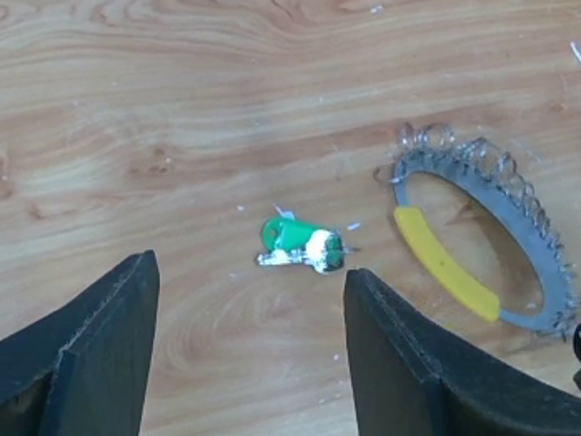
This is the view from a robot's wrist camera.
In camera coordinates, the point at <363, 123> has a depth of 16 in.
The estimated depth of the point at <328, 257> from the camera is 15 in.
Of the point at <35, 355> and the point at <188, 4>, nearest the camera position is the point at <35, 355>.
The point at <89, 82> is at a depth of 15 in.
From where the picture was taken, the point at <353, 132> is about 16 in away.
Between the point at <35, 355> and the point at <188, 4>, the distance is 14 in.
The range from the camera to the point at <59, 130> is 14 in.
